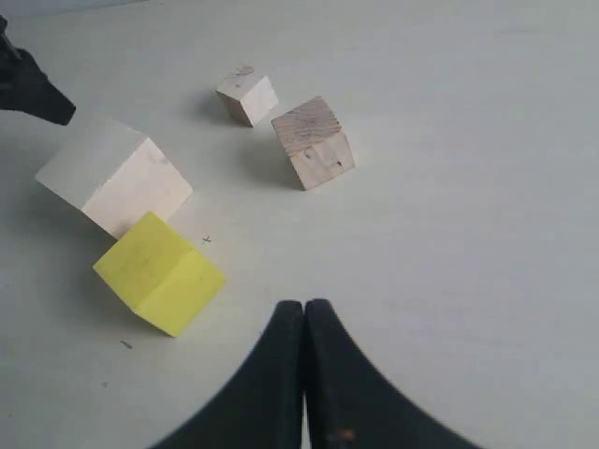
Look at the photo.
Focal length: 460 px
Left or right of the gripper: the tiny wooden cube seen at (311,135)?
right
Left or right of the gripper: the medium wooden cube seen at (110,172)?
left
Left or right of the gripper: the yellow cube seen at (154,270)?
left
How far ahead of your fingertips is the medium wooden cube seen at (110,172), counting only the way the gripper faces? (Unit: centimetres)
25.5 centimetres
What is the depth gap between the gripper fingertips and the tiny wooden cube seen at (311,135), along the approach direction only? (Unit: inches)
10.6 inches
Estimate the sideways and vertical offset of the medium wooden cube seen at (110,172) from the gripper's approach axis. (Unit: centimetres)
left 14.7 centimetres / down 2.9 centimetres
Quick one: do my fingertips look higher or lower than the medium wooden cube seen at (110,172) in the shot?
lower
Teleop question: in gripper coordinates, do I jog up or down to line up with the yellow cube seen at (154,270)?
down
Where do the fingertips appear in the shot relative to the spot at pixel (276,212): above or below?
below
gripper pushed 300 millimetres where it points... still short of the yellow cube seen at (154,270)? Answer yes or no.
no
